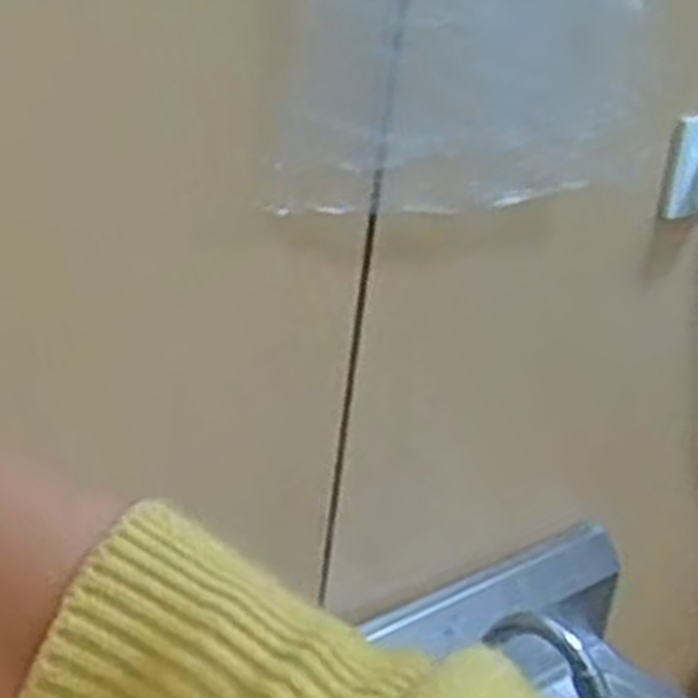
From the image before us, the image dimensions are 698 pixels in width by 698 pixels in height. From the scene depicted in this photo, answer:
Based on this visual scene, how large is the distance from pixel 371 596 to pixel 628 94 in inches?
18.27

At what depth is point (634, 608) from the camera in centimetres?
136.2

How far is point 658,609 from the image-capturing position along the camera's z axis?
4.477ft

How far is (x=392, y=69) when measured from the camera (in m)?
0.74

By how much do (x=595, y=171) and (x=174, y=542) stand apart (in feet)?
2.25

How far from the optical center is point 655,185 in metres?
0.98

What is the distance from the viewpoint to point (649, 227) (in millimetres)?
1007

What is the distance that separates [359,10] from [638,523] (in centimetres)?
79.0

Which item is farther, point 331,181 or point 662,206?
point 662,206

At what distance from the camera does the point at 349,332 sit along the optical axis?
0.81 m

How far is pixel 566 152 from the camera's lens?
862 mm

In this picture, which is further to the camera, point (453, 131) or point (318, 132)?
point (453, 131)

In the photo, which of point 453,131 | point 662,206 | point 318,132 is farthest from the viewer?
point 662,206

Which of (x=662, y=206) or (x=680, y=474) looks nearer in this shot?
(x=662, y=206)

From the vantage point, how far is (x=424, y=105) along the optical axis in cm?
75.9

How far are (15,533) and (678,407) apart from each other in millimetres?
1047

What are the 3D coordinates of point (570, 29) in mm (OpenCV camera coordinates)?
(151, -220, 797)

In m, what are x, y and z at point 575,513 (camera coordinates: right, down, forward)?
(0.197, 0.144, 1.070)

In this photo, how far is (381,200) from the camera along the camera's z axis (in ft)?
2.54

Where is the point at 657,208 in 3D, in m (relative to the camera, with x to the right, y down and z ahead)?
(0.258, -0.120, 1.005)

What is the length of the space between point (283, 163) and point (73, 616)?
1.573 ft

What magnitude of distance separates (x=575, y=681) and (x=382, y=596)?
21.1 cm

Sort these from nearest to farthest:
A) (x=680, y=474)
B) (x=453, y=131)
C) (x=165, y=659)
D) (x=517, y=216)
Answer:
(x=165, y=659), (x=453, y=131), (x=517, y=216), (x=680, y=474)
